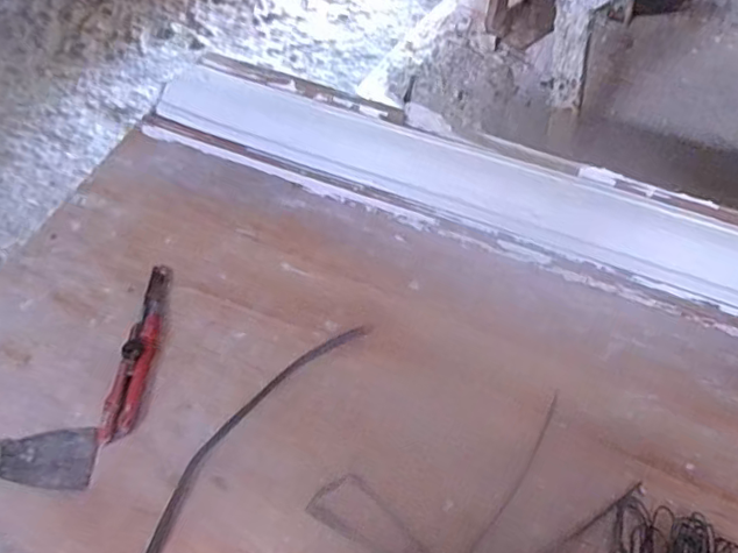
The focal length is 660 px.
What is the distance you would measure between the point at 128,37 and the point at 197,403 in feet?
6.51

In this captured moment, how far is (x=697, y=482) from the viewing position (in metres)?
0.53

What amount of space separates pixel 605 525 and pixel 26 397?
0.56 meters

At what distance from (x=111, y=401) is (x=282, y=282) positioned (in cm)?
19.9

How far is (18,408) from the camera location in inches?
26.13

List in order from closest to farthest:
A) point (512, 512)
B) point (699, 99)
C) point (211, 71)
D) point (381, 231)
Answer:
point (512, 512) < point (381, 231) < point (211, 71) < point (699, 99)

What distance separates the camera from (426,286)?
0.69 metres

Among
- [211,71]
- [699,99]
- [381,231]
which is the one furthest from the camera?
[699,99]

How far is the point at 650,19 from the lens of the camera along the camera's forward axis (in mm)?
2052

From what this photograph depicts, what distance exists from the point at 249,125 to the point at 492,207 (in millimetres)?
293

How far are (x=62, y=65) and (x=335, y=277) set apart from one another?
1.95 m

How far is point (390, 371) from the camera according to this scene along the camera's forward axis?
2.099 ft

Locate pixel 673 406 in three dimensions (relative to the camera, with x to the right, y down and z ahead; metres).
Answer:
(0.284, 0.122, 0.574)

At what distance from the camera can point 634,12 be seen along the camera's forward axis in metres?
2.04

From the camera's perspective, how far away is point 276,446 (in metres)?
0.61

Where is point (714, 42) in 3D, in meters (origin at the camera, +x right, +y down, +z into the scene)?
(1.070, -0.718, 1.987)

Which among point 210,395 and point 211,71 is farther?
point 211,71

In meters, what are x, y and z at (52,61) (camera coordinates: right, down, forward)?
(-0.996, -0.676, 2.310)

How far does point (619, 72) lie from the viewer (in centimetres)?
194.3

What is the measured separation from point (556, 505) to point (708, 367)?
20.3cm

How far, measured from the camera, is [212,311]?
0.70 m

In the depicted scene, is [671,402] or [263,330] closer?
[671,402]

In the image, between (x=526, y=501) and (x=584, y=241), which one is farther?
(x=584, y=241)
